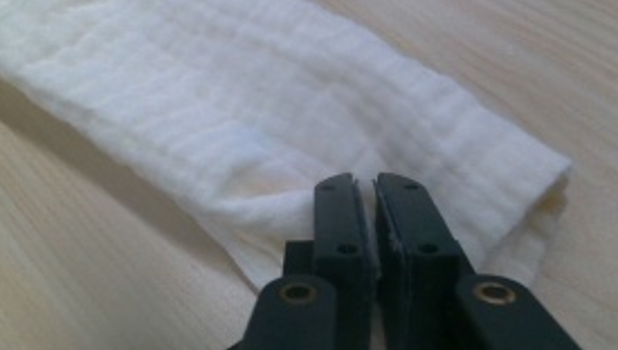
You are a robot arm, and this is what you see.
Of the two, pixel <52, 308> and pixel <598, 23>, the one nearest the camera is pixel <52, 308>.
From the camera's viewpoint, the closer of pixel <529, 330> and pixel <167, 279> is pixel <529, 330>.
Relative to the camera, pixel <592, 131> sits at a depth of 13.0 cm.
The photo places pixel <106, 72> at a depth of 14.0 cm.
Pixel <7, 142> lies at roughly 14.1 cm from the camera.
The distance separating pixel <167, 279> and pixel <7, 142> is roughly 6.7 cm.
